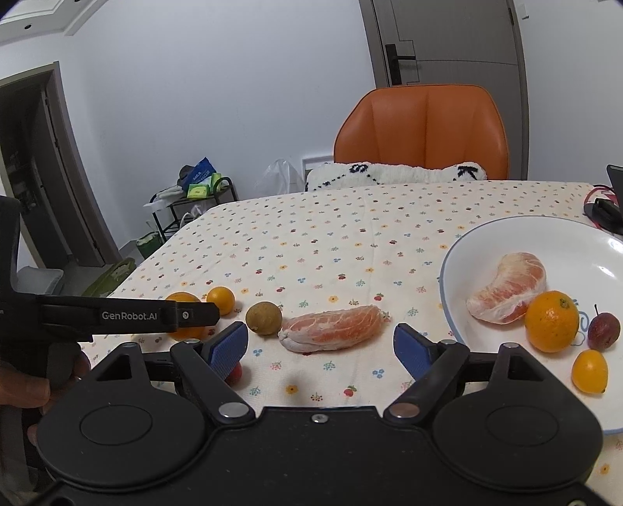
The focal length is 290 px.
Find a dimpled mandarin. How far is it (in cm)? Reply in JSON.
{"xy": [551, 321], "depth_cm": 12.5}
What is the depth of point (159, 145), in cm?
178.4
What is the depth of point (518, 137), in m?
1.288
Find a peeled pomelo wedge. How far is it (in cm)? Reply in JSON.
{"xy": [331, 327], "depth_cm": 18.2}
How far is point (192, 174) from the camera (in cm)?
171.3
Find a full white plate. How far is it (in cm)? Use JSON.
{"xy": [506, 234], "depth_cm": 21.1}
